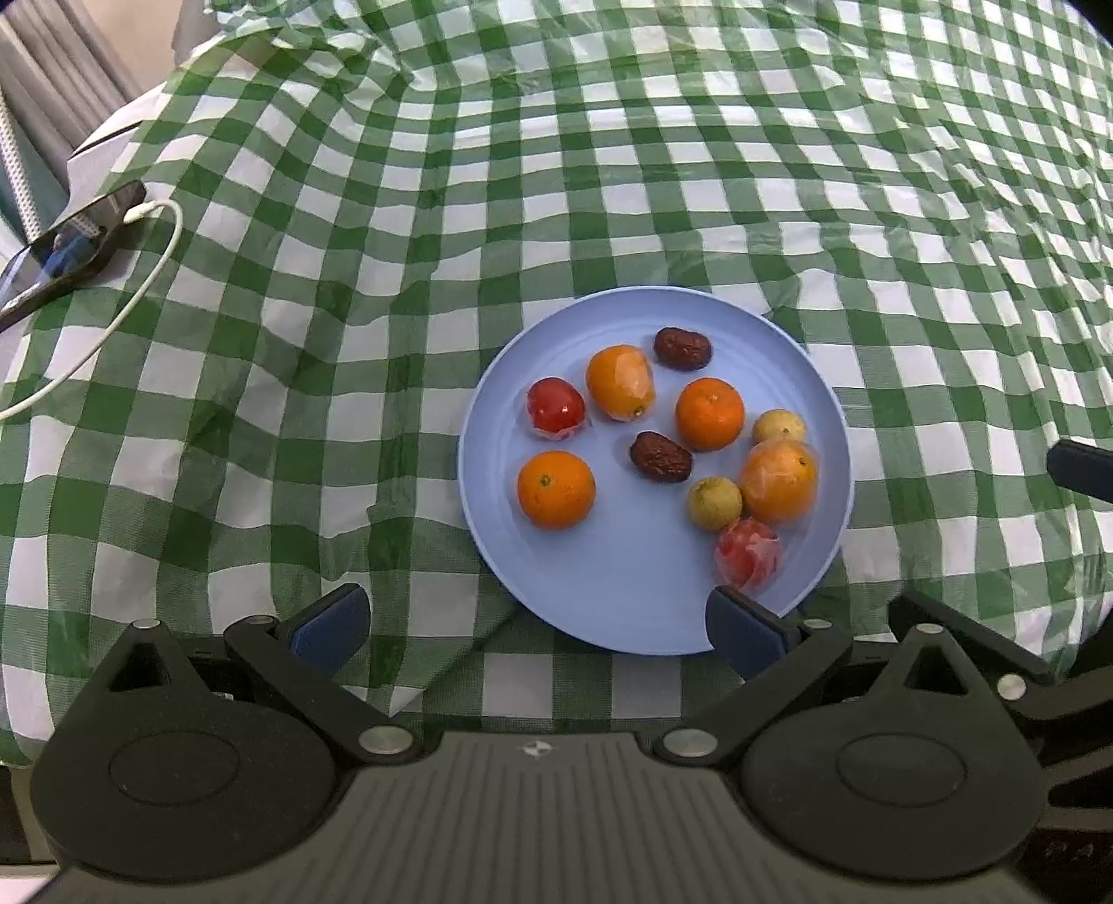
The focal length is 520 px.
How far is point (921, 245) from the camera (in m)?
0.296
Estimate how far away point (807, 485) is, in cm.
21.8
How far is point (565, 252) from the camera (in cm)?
33.3
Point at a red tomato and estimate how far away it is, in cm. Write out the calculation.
Position in the image: (554, 406)
Edge pixels: (545, 378), (566, 437)
Size in the image = √((566 − 545)² + (437 − 378)²) = 63 px
Real size ≈ 3.3 cm
Depth = focal length × real size ÷ size in the image = 520 × 3.3 ÷ 63 = 27.2 cm
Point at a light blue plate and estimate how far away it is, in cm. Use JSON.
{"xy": [624, 582], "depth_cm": 24.1}
